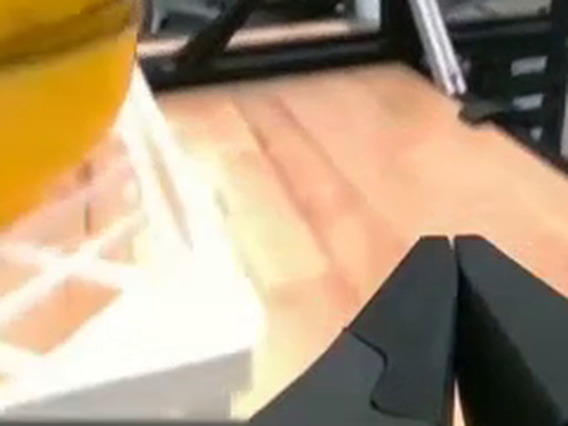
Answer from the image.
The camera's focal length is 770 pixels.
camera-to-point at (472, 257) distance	0.10 meters
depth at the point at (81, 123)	0.19 meters
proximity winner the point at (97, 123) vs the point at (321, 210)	the point at (97, 123)
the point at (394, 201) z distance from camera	0.53 meters
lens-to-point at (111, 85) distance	0.20 meters
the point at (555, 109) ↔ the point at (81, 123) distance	0.79 meters
